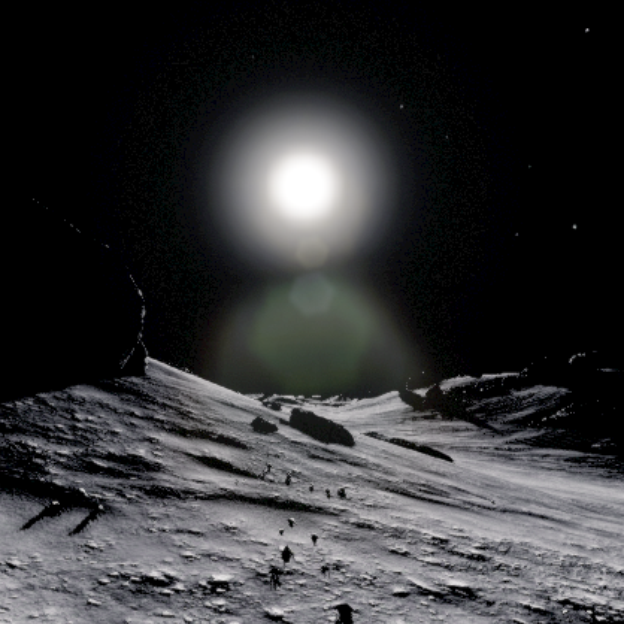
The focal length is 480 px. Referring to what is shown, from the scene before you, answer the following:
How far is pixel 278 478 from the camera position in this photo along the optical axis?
4886 mm

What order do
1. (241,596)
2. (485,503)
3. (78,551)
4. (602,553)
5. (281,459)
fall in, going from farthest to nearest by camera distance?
(485,503), (281,459), (602,553), (78,551), (241,596)

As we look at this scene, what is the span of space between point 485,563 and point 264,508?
60.0 inches

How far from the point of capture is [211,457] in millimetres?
4916

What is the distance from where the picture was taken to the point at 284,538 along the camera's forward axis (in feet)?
9.74

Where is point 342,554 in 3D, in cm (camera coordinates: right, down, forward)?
(17, 139, 286)

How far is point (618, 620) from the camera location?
2709 millimetres

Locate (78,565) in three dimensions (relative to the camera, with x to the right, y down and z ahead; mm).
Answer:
(-999, 1080, 2141)

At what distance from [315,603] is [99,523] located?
127 cm

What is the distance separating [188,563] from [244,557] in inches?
12.3

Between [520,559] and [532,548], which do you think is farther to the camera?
[532,548]

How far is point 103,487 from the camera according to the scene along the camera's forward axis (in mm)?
3362

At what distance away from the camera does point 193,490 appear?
145 inches

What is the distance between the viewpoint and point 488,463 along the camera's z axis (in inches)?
1028

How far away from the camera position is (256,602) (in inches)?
82.3

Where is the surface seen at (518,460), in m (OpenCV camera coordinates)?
(12.04, 8.66, 28.70)

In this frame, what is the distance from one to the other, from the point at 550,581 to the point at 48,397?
510 cm

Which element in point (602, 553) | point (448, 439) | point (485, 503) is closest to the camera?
point (602, 553)

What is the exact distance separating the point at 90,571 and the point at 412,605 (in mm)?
1441

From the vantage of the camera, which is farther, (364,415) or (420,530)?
(364,415)

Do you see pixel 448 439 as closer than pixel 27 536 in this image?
No

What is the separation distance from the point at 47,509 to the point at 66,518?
0.57 feet

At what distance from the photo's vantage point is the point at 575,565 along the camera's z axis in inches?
148
